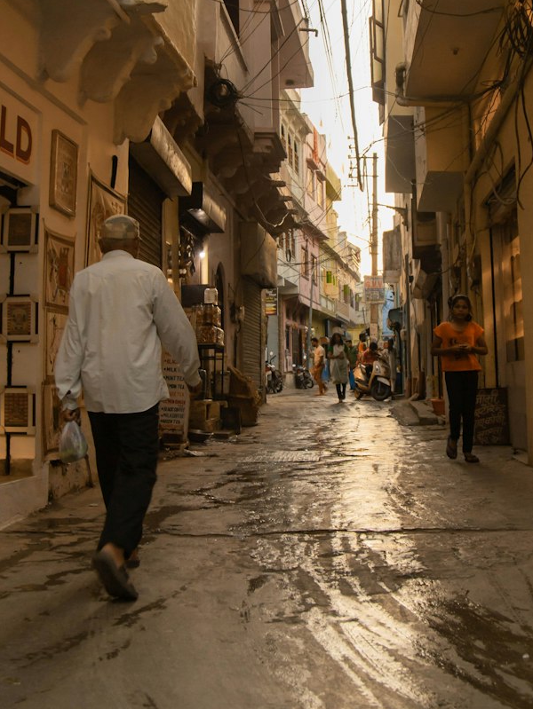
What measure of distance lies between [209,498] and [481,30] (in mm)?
6674

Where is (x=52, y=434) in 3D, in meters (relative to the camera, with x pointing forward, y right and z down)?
(6.49, -1.55, 0.57)

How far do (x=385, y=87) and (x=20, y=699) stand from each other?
734 inches

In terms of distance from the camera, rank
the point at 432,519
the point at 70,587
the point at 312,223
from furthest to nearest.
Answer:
the point at 312,223, the point at 432,519, the point at 70,587

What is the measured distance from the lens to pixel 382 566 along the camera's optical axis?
171 inches

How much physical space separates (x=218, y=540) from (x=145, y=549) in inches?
17.3

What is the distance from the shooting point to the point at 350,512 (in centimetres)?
585

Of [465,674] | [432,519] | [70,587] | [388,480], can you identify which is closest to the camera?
[465,674]

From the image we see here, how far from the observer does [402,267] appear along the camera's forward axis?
3313 centimetres

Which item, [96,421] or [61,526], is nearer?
[96,421]

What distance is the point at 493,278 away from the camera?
1091 centimetres

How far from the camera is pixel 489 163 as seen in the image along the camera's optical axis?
32.8 feet

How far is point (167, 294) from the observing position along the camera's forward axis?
14.5ft

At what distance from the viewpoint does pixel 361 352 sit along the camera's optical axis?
26.3 m

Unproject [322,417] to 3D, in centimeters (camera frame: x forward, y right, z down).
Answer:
(1648, 104, 116)

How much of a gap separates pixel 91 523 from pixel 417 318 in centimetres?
2347

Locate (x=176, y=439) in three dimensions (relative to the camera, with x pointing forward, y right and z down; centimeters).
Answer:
(1014, -103, 96)

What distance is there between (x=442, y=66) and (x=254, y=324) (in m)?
12.1

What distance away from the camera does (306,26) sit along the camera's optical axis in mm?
21827

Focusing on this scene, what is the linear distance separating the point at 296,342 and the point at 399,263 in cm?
1119

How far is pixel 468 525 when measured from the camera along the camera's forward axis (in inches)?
205

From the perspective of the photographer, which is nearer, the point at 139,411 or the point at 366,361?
the point at 139,411

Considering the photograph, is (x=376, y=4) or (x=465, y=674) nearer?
(x=465, y=674)
